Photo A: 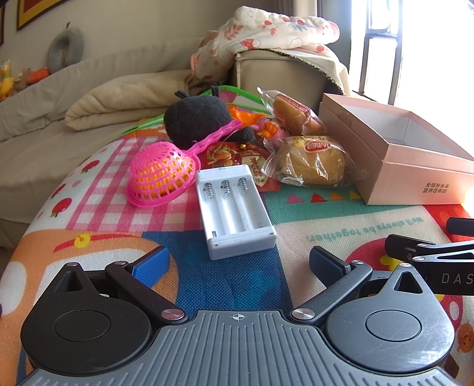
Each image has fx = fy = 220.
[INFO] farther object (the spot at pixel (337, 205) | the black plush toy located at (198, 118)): the black plush toy located at (198, 118)
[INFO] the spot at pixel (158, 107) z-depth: 0.580 metres
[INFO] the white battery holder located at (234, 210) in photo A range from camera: 0.175 metres
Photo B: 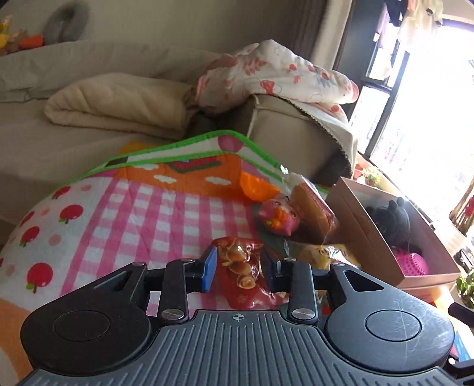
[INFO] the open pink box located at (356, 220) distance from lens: 0.260 metres
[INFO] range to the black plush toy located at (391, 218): 0.295 metres
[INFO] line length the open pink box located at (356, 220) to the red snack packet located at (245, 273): 0.168 metres
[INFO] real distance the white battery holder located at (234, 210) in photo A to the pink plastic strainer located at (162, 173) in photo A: 0.072 metres
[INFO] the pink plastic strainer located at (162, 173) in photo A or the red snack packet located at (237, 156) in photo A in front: the pink plastic strainer
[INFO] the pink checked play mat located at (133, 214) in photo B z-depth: 0.225 metres
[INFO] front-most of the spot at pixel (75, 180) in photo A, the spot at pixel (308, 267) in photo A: the spot at pixel (308, 267) in photo A
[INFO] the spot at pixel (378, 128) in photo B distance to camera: 2.274 metres
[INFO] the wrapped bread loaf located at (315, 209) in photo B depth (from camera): 0.245 metres
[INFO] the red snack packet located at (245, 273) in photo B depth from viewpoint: 0.189 metres
